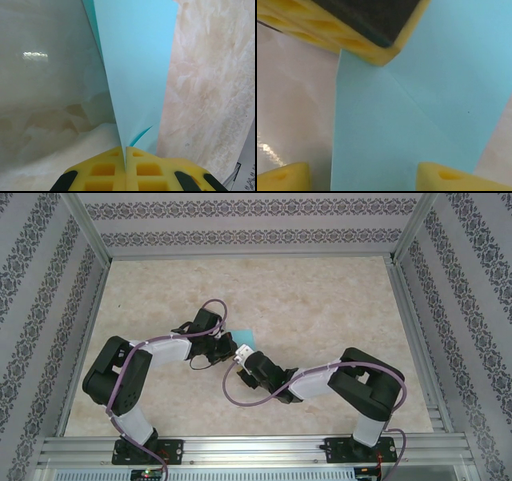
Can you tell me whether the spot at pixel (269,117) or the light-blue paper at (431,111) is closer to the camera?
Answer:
spot at pixel (269,117)
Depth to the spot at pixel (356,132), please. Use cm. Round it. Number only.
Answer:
11
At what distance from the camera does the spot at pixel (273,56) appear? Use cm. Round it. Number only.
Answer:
11
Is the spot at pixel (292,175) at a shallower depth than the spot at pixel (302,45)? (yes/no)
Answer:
Yes.
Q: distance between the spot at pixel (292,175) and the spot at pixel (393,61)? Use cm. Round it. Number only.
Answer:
7
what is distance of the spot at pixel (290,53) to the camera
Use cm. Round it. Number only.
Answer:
12
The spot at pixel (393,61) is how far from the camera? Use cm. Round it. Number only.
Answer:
13
